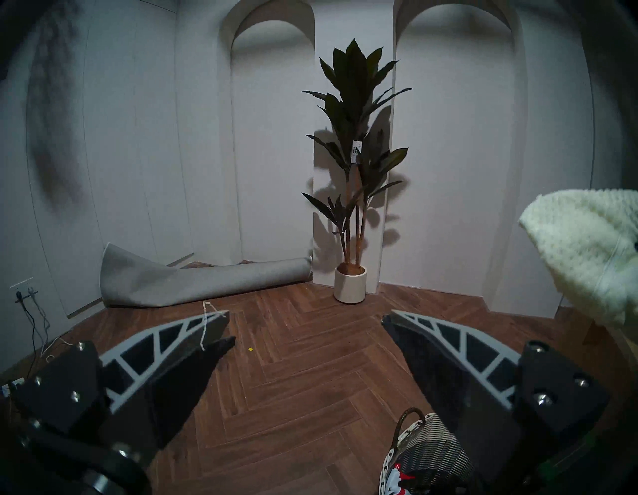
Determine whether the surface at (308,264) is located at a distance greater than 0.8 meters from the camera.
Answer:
yes
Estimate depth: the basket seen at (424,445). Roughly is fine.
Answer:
I'd estimate 0.6 meters.
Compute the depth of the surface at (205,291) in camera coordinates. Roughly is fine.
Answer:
I'd say 1.7 meters.
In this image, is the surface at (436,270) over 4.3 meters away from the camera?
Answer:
no
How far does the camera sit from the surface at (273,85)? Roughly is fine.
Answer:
Its depth is about 1.7 meters.
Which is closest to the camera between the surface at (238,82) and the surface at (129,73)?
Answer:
The surface at (129,73) is closer to the camera.
